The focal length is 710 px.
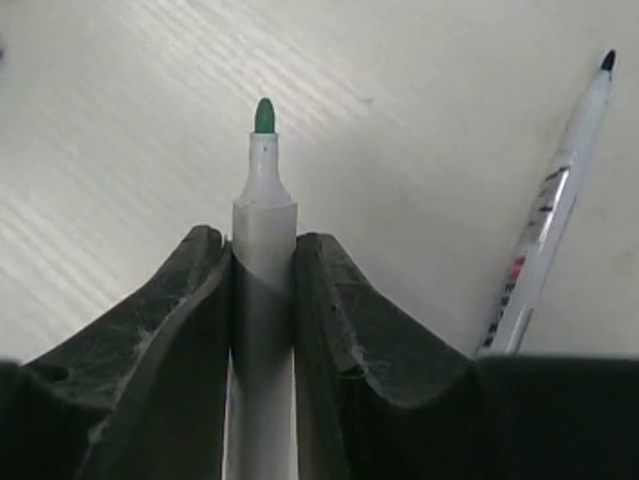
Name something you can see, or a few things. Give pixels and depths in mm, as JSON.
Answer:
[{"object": "stiff bared pen", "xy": [264, 172], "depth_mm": 141}]

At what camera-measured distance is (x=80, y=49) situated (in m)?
0.218

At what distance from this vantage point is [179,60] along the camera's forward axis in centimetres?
21.8

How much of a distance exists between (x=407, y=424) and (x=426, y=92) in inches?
7.32

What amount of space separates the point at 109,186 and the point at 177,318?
14.2 centimetres

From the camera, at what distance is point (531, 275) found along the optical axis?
0.711 ft

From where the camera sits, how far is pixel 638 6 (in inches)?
8.46

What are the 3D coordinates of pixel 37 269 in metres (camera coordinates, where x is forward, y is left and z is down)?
(0.226, 0.092, 0.010)

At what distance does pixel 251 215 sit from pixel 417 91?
0.332 ft

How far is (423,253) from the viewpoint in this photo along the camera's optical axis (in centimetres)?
22.4

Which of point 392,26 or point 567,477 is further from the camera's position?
point 392,26

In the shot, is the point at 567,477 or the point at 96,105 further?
the point at 96,105

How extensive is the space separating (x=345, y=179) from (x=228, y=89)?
1.83 inches

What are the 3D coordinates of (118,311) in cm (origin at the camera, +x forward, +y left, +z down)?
(9.6, 2.7, 1.0)

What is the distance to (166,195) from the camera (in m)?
0.223

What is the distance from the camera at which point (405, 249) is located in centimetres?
22.4

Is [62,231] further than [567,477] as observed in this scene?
Yes

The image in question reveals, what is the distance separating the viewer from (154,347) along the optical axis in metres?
0.084
